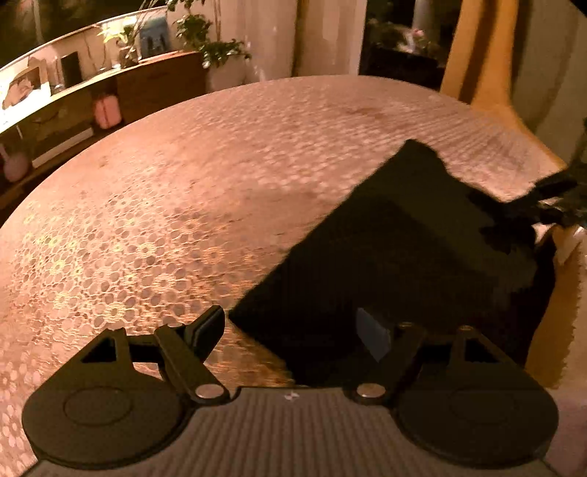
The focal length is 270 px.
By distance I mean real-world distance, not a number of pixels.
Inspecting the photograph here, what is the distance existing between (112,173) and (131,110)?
3.985 feet

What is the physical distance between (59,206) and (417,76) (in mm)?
3679

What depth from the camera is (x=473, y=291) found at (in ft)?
0.610

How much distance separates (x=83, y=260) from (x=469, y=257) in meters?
0.360

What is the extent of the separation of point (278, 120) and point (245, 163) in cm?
14.3

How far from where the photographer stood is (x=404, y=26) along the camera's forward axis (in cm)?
239.8

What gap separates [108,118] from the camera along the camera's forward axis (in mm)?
1090

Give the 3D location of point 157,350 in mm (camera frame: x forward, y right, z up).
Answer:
(78, -44, -35)

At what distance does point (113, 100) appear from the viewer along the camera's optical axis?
105.4cm

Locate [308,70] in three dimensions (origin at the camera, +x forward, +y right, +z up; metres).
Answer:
(1.649, 0.126, 1.210)

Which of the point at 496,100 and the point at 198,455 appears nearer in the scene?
the point at 198,455

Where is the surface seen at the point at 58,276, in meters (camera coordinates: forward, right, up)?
(0.191, -0.224, -0.032)

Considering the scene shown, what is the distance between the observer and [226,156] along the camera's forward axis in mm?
328

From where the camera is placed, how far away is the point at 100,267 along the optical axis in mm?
202

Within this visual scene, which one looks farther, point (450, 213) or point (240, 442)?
point (450, 213)

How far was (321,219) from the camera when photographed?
0.836 ft

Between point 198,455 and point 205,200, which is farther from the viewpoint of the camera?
point 205,200

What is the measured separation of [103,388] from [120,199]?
27.3 cm

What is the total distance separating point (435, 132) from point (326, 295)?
41.9 centimetres

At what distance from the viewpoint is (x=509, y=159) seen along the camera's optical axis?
1.349ft

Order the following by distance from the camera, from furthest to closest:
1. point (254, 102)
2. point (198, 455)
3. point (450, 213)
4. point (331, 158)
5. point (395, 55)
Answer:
1. point (395, 55)
2. point (254, 102)
3. point (331, 158)
4. point (450, 213)
5. point (198, 455)

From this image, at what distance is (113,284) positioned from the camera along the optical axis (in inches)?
7.60

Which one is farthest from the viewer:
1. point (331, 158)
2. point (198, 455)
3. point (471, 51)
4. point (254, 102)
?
point (471, 51)
